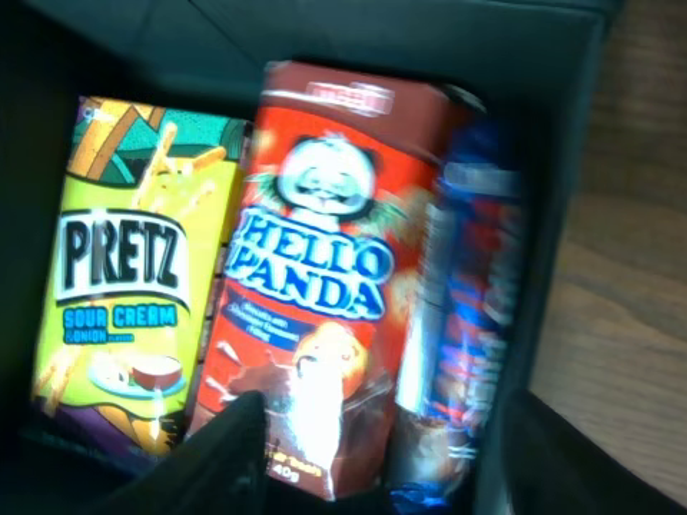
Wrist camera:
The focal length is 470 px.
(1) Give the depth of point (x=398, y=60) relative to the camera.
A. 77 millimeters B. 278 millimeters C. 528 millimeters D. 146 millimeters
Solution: D.
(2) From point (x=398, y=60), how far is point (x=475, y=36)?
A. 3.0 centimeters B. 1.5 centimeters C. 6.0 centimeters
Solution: A.
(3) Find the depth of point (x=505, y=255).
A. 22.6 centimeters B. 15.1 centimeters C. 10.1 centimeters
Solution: B.
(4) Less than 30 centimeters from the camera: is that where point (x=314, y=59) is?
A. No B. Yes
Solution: B.
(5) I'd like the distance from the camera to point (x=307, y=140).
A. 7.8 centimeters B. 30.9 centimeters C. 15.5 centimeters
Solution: C.
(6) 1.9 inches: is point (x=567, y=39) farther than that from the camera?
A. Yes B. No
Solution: A.
